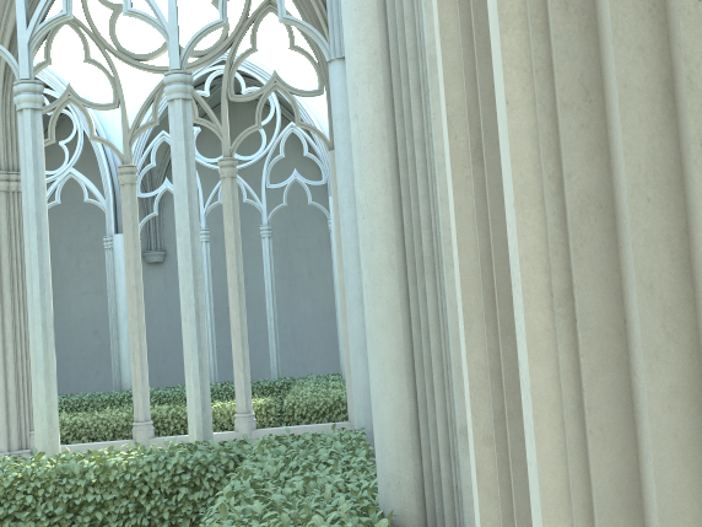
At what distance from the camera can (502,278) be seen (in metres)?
1.29

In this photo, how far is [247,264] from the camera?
2663cm

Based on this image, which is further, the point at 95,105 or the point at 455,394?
the point at 95,105

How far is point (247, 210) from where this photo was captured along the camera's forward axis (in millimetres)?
26708

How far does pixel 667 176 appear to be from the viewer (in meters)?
0.84

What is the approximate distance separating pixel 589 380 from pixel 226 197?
13277mm

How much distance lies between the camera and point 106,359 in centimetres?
2641

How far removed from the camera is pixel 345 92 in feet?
30.7

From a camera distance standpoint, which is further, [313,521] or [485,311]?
[313,521]

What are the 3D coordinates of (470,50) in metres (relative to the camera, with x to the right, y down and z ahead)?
(0.15, -0.26, 1.32)

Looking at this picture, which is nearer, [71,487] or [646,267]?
[646,267]

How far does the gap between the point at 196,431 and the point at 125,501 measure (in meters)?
1.20

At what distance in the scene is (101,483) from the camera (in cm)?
819

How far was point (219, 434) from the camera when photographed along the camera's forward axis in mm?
13768

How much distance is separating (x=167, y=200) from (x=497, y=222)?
84.9ft

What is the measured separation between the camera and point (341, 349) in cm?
1849

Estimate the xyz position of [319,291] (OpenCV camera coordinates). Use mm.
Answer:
(-758, 688, 26621)

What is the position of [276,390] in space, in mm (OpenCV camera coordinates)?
(-1434, 2450, 21202)

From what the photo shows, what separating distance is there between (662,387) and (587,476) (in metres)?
0.10

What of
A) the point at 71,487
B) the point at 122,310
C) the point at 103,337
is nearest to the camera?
the point at 71,487

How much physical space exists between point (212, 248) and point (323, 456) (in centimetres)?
2009

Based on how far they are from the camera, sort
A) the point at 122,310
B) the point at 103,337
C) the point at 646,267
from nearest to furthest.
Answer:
the point at 646,267 < the point at 122,310 < the point at 103,337

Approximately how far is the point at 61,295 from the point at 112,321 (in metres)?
4.72
